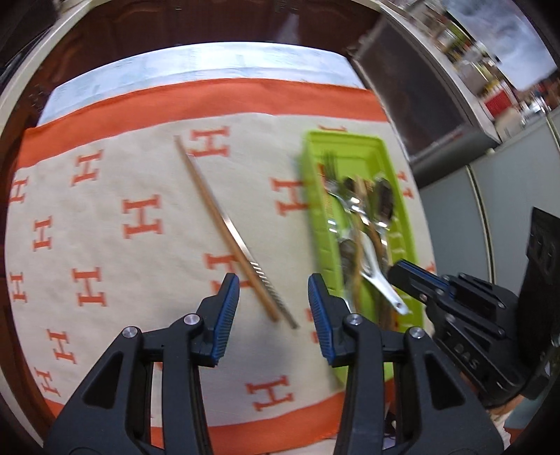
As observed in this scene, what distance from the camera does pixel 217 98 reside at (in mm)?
266

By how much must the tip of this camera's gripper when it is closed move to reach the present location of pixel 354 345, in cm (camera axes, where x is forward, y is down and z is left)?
(-6.4, 1.2, -3.0)

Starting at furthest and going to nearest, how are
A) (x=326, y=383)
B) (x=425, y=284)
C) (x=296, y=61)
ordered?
(x=296, y=61), (x=326, y=383), (x=425, y=284)

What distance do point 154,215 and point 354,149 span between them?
265 millimetres

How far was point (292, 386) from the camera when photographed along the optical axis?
19.9 cm

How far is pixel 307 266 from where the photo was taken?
0.239 meters

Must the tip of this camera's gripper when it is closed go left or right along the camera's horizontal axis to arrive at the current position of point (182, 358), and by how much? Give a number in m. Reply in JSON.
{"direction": "left", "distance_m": 0.030}

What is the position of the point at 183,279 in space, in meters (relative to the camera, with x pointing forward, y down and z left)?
(0.207, 0.062, 0.096)

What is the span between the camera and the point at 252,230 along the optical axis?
0.235 m

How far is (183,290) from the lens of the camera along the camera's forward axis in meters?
0.204

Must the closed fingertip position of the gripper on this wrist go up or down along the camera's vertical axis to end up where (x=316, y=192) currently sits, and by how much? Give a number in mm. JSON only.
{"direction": "up", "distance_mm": 65}

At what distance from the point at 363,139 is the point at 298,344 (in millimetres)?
266

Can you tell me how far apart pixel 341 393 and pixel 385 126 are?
1.400 feet

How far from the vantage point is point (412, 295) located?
0.488 ft

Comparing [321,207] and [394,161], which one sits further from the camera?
[394,161]

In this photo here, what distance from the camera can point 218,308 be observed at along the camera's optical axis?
86mm

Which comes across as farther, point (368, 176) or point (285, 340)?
point (368, 176)

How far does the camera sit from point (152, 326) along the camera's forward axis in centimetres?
18.6

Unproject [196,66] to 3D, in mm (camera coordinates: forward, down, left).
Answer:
(285, -266, 134)

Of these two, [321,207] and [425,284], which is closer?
[425,284]

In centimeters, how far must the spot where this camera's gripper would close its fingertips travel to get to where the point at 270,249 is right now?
10.4

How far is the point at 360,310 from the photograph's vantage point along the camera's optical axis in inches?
9.15

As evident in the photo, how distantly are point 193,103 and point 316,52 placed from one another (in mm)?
309

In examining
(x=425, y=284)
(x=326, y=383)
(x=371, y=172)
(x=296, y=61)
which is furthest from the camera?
(x=296, y=61)

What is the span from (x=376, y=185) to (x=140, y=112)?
1.108 ft

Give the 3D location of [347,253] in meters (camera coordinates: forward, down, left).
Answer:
(0.227, 0.036, -0.080)

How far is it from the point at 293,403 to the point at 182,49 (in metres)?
0.601
